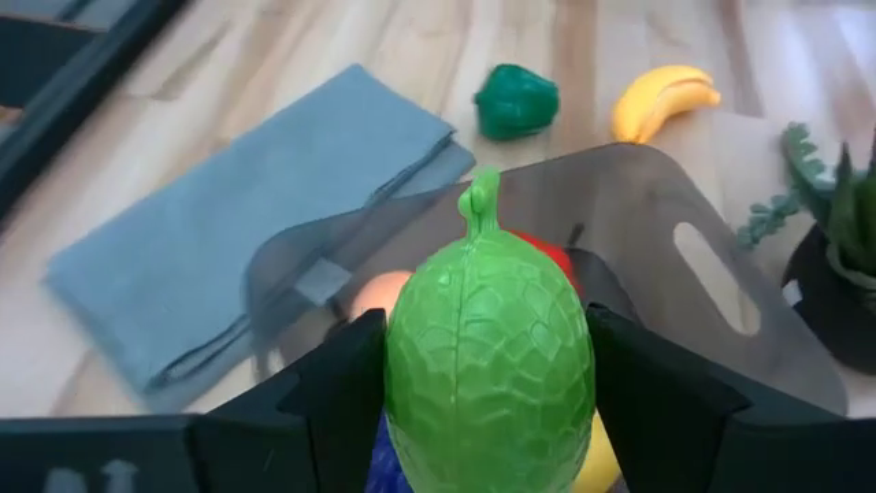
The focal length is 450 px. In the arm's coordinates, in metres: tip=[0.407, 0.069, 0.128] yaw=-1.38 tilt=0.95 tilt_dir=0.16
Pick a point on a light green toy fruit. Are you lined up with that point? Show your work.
Light green toy fruit: pixel (489, 359)
Spot straight below the gripper: (483, 328)
Error right in the picture ~ -0.002 m
Error up in the picture ~ -0.018 m
Picture right, in the arm's axes = (cos(yaw), sin(yaw)) = (cos(-1.38), sin(-1.38)) = (0.190, -0.982)
Picture up, in the arm's axes = (-sin(yaw), cos(yaw)) = (0.982, 0.190)
Move = error right * picture right + error up * picture up = -0.002 * (0.190, -0.982) + (-0.018) * (0.982, 0.190) = (-0.018, -0.001) m
Target = tip + move = (0.407, 0.069) + (-0.018, -0.001) = (0.389, 0.068) m
Length of the move = sqrt((-0.018)**2 + (-0.001)**2) = 0.018 m
Lined up (within 0.02 m)? 0.018 < 0.02, so yes
